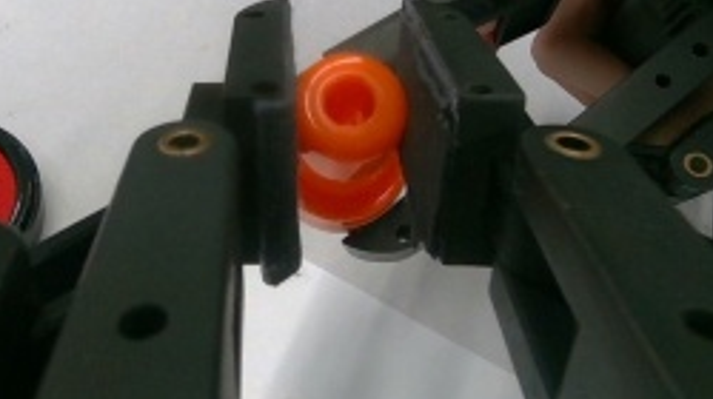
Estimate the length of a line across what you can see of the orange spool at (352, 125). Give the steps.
Physical span ≈ 3.0 cm
Edges: (352, 55), (352, 226)
Span in the image = 226 - 55 = 171 px
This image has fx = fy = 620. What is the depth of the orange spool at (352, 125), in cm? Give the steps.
Distance = focal length · physical span / span in the image = 620 · 3.0 / 171 = 10.9 cm
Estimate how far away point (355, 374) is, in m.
0.18
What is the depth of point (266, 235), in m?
0.09
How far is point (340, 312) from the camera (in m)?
0.20
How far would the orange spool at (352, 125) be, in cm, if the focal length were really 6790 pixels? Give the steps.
Distance = focal length · physical span / span in the image = 6790 · 3.0 / 171 = 119.1 cm
